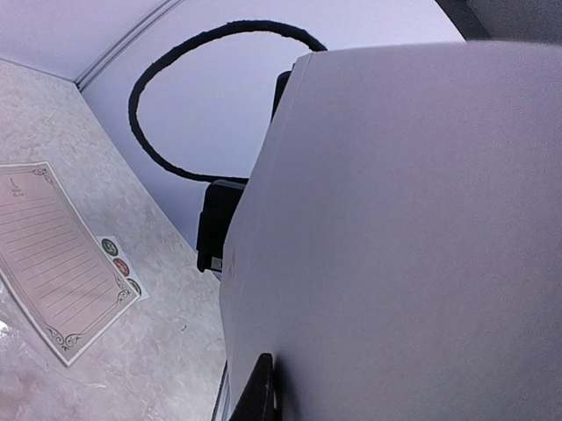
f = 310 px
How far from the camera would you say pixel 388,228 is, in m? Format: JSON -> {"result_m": 0.065}
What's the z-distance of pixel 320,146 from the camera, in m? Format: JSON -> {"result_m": 0.104}
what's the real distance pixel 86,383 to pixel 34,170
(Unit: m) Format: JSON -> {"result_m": 0.303}
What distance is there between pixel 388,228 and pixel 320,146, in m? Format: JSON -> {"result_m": 0.048}
